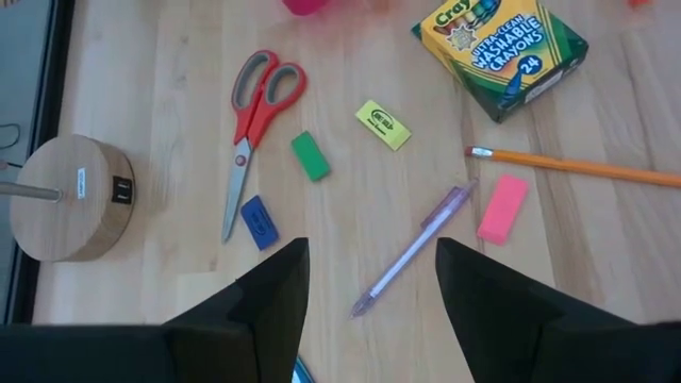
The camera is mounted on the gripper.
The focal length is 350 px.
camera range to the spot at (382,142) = 30cm.
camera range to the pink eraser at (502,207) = 25cm.
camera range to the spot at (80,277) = 38cm.
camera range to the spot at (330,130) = 31cm.
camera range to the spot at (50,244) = 35cm.
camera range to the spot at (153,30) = 42cm.
